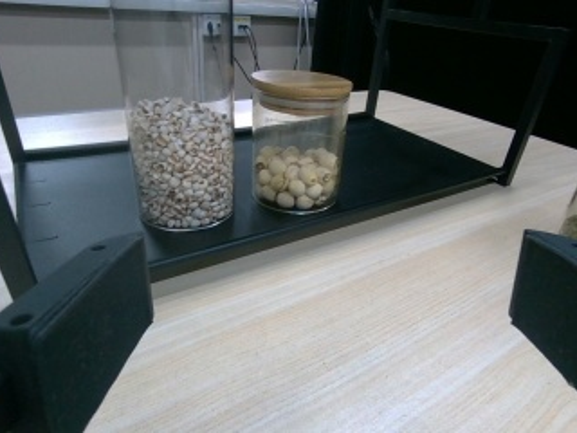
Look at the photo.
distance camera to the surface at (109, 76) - 169.2 cm
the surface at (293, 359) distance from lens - 17.9 cm
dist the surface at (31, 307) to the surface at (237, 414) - 11.3 cm
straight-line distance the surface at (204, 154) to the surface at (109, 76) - 172.2 cm
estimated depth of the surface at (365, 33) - 129.1 cm
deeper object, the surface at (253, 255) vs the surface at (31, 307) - The surface at (253, 255)
